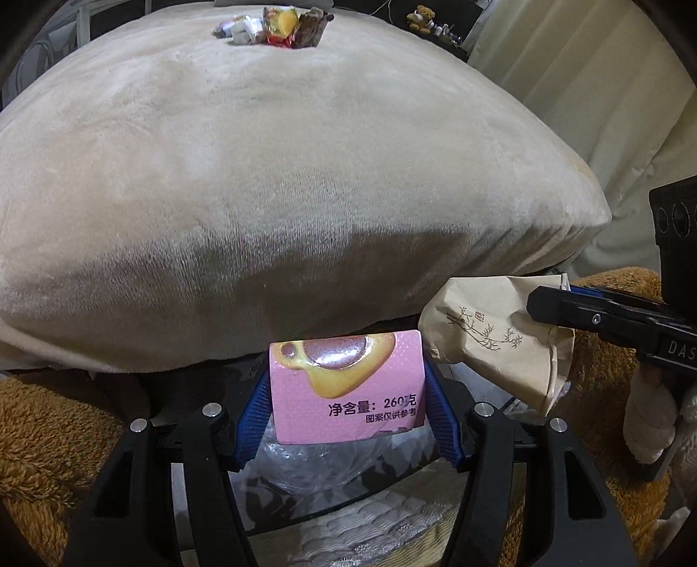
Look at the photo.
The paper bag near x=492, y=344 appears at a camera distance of 12.1 cm.
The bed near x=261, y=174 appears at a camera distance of 12.5 cm.
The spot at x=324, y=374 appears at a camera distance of 9.2 cm.
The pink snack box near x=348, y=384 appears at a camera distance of 9.3 cm.
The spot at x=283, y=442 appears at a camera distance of 8.6 cm.
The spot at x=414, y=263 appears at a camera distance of 19.6 cm.
